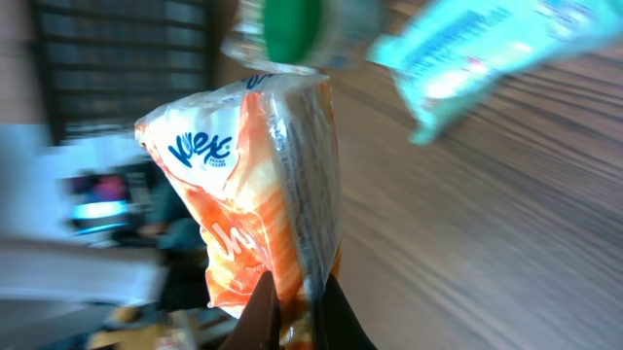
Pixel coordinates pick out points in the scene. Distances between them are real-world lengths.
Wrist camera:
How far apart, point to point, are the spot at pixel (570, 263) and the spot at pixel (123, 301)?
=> ~44.3 centimeters
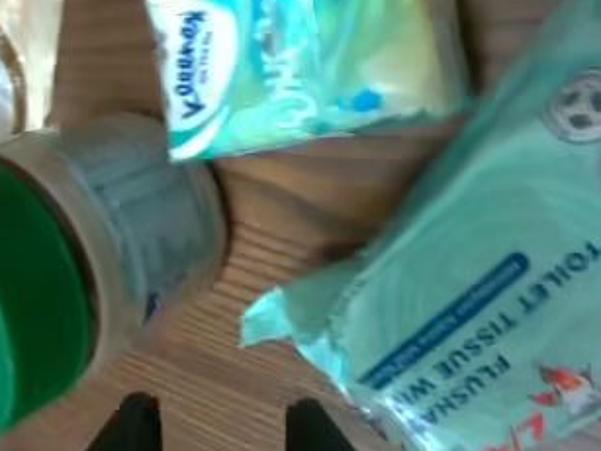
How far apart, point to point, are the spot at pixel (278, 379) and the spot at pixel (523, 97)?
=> ~12.1 centimeters
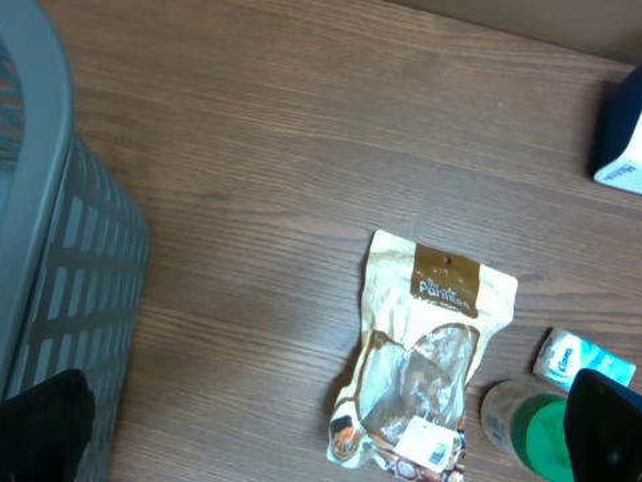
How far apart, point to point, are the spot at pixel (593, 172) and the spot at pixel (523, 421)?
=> ~27.8 centimeters
